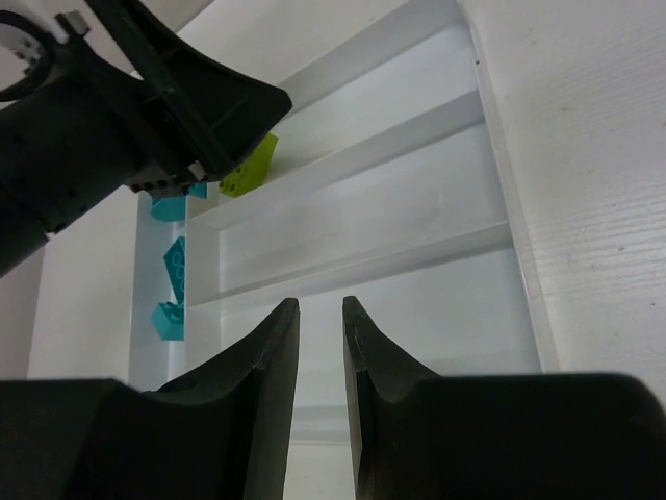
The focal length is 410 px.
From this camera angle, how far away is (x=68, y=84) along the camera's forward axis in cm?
18.8

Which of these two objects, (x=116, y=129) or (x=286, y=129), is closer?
(x=116, y=129)

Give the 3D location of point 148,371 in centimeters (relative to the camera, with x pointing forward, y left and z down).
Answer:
(38.7, 17.7, 11.2)

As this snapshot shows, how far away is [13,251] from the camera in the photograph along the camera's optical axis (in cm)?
17.6

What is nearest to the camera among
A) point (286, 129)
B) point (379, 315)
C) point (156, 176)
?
point (156, 176)

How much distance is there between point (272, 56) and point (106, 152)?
25.4cm

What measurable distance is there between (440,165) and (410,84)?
0.07 meters

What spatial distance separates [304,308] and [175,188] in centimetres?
13.2

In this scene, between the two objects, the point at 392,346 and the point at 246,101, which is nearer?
the point at 392,346

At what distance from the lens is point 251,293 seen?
0.33 metres

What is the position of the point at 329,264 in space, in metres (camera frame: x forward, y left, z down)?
(0.304, 0.004, 0.008)

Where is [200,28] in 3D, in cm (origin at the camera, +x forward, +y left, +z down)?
(49.7, 16.4, -27.3)

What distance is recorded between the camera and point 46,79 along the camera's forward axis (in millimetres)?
194

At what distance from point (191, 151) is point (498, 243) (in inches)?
6.86

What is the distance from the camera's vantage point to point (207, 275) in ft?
1.20

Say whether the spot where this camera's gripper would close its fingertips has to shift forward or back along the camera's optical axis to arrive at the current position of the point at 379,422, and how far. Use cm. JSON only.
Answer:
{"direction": "back", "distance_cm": 10.3}

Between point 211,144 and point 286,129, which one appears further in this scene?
point 286,129

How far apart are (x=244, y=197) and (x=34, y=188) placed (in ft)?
0.57

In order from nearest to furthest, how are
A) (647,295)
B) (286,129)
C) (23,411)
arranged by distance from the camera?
(23,411) → (647,295) → (286,129)

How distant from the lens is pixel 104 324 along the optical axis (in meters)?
0.51

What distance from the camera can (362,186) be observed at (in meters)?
0.30

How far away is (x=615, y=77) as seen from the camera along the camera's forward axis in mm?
215

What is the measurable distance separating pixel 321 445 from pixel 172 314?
181 mm

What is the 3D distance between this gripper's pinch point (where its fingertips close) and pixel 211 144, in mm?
111

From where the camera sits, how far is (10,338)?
67.5 centimetres

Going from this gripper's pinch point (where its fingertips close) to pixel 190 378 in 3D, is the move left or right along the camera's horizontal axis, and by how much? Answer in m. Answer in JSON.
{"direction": "left", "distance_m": 0.022}

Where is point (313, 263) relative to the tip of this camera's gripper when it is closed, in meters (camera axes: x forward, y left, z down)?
(0.164, 0.011, -0.012)
